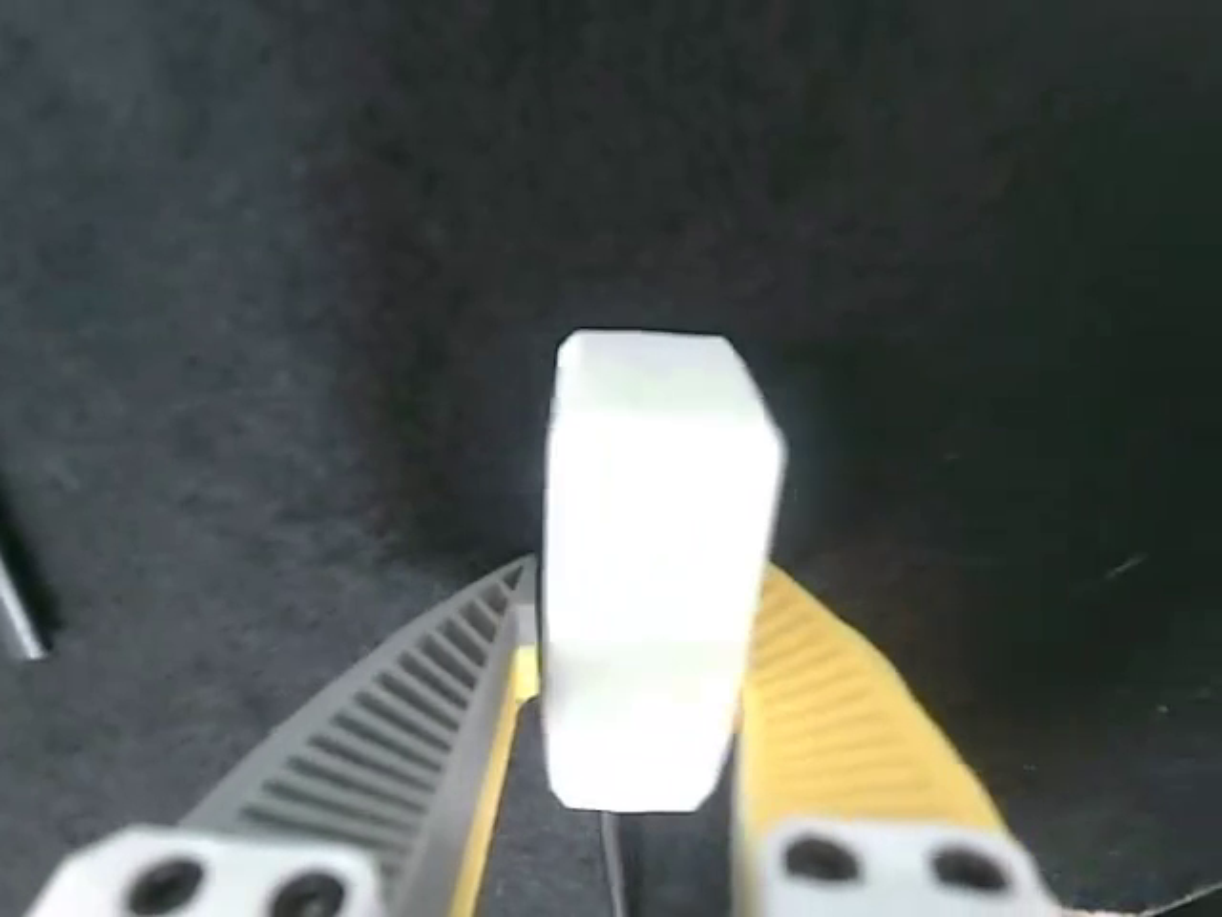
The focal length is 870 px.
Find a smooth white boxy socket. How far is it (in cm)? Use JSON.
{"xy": [663, 438], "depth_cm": 7.8}
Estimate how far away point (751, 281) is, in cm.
9.4
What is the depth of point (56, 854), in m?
0.14
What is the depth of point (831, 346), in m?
0.10
